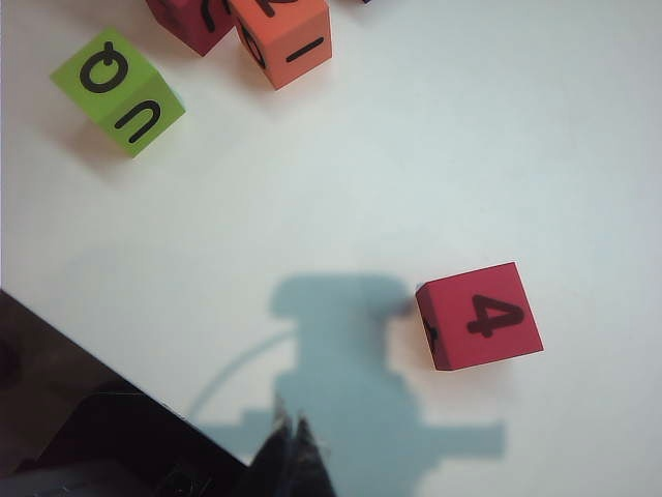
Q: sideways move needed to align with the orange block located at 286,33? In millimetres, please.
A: left 29 mm
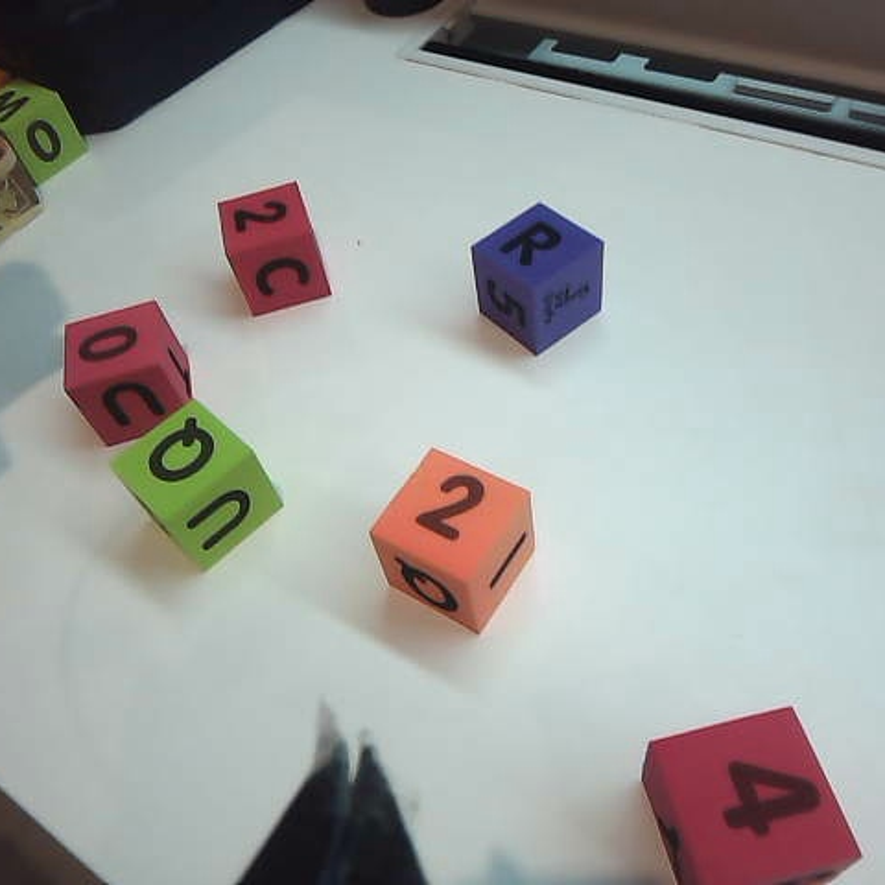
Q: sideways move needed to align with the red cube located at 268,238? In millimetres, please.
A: left 92 mm
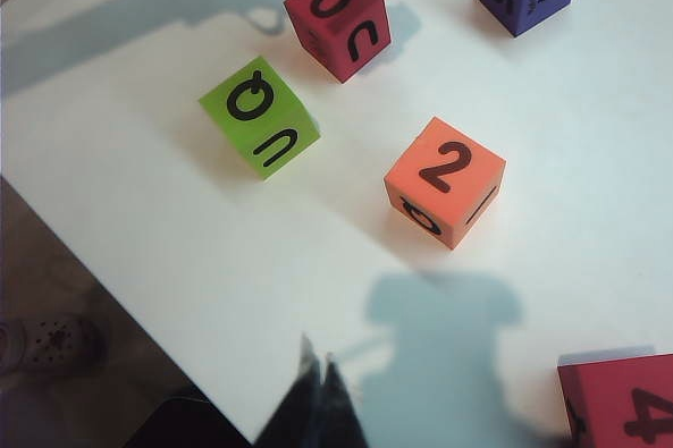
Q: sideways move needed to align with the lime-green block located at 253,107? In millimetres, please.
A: left 70 mm
